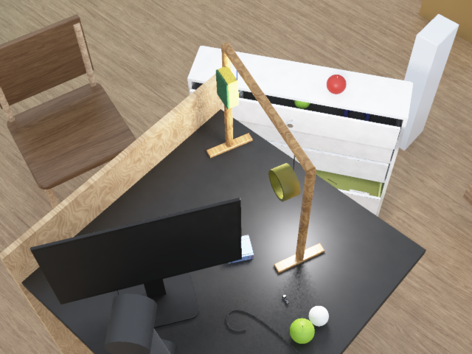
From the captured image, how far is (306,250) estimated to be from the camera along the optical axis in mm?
2095

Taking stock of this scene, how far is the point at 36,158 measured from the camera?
2.817 m

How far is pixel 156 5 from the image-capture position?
156.72 inches

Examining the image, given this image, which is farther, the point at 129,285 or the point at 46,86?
the point at 46,86

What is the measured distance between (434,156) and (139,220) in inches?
68.88

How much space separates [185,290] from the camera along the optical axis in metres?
2.028

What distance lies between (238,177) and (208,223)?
550 millimetres

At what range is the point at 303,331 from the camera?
1.898 metres

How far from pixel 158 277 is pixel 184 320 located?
0.564 ft

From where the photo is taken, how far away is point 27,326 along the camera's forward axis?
2.897 m

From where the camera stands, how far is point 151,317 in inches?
61.90

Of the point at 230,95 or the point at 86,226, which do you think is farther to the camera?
the point at 86,226

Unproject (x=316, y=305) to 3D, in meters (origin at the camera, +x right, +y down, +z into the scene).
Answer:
(0.236, 0.376, 2.007)

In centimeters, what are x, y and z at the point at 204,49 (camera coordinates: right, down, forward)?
(-12.7, -51.4, 277.4)

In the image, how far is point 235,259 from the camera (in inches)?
76.20

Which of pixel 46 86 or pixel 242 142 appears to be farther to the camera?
pixel 46 86

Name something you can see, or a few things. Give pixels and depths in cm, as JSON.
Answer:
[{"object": "ball", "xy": [318, 316], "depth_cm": 193.1}]

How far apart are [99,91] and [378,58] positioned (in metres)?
1.564
